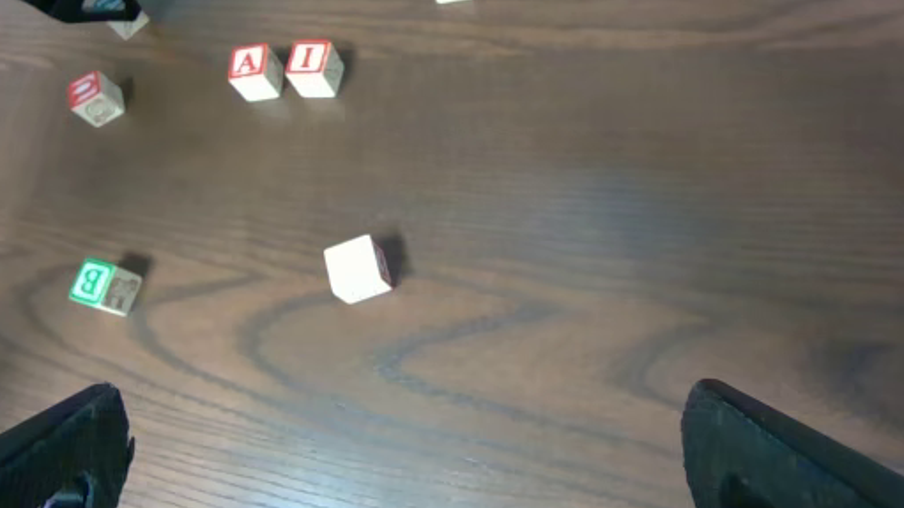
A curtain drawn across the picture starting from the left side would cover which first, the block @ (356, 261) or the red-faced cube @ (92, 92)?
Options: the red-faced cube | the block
the red-faced cube
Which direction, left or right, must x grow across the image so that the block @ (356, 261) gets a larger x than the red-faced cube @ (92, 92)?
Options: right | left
right
